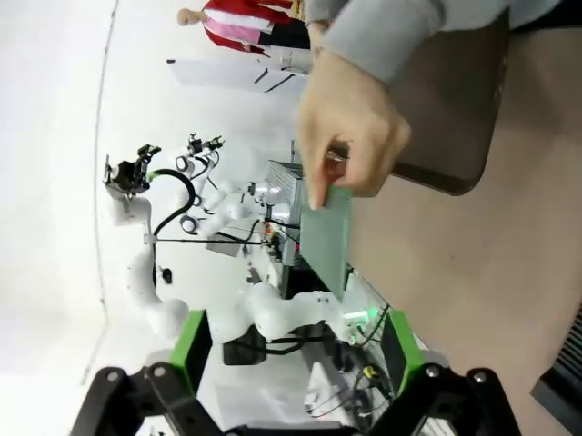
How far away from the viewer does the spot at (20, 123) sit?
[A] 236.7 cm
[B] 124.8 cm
A
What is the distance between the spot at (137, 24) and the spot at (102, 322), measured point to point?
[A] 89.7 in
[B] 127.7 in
B
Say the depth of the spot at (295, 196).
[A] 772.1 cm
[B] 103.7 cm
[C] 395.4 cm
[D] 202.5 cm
D
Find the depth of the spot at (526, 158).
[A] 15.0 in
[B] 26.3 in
A
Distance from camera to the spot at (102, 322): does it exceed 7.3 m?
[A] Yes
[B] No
B
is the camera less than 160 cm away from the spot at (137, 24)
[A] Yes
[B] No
B
